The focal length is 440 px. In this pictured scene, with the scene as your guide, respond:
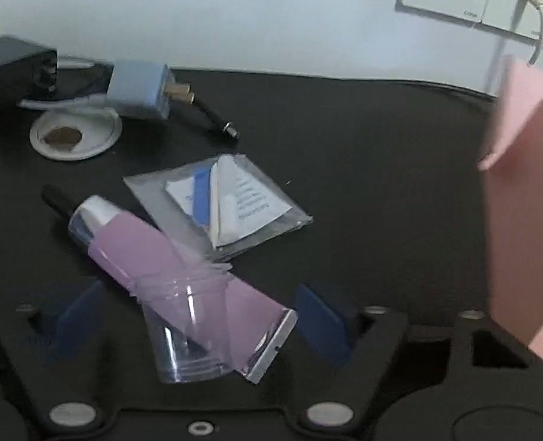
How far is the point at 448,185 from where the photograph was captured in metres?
0.272

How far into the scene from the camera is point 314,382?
0.169 m

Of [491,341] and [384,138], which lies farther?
[384,138]

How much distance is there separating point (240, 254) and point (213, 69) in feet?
0.639

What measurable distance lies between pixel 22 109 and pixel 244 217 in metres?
0.172

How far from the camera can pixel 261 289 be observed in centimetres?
19.4

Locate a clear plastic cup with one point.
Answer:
(185, 331)

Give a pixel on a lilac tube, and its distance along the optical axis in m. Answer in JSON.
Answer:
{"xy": [135, 250], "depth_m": 0.175}

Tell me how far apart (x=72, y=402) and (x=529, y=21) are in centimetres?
44.7

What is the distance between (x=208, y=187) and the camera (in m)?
0.219

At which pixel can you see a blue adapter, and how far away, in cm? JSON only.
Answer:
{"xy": [141, 87], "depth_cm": 23.4}

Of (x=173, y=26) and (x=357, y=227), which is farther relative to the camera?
(x=173, y=26)

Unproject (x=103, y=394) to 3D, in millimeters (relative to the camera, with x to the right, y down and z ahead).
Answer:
(-60, 67, 147)

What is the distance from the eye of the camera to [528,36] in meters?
0.345

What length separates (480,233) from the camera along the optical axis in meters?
0.246

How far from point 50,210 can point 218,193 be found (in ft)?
0.283

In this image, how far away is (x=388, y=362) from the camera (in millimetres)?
78

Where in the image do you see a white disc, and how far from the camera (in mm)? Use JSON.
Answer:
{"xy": [73, 135], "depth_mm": 238}

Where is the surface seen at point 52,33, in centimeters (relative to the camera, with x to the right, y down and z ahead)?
(-16.9, -14.7, 29.1)

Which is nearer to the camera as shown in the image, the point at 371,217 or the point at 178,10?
the point at 371,217

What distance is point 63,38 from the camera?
0.296 m

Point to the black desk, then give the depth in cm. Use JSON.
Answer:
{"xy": [376, 163], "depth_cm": 27.4}

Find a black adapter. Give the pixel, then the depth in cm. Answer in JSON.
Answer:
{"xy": [0, 67], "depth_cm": 22.0}
